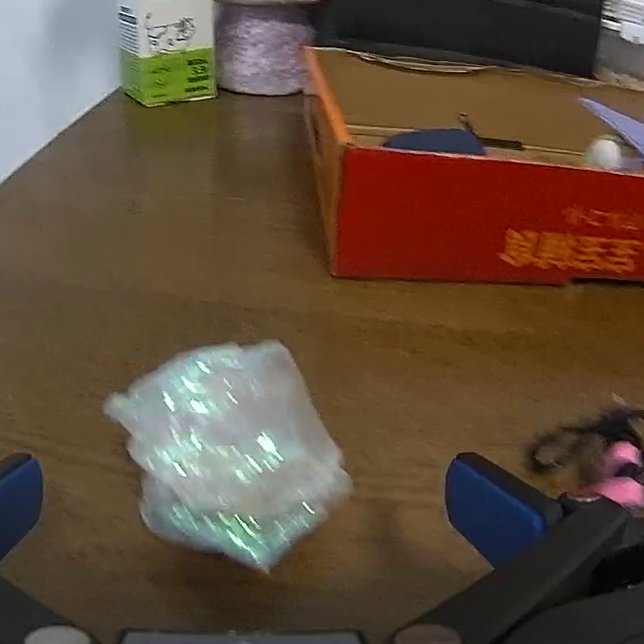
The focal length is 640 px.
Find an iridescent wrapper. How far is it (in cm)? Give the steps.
Position in the image: (236, 455)
Edge pixels: (177, 356), (279, 560)
Size in the image = √((279 − 177)² + (560 − 356)²) = 228 px
Actual size ≈ 6.0 cm
Distance from the camera = focal length × actual size / size in the image = 640 × 6.0 / 228 = 16.8 cm
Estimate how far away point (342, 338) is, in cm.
28.0
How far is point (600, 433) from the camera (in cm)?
20.4
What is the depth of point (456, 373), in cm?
26.0
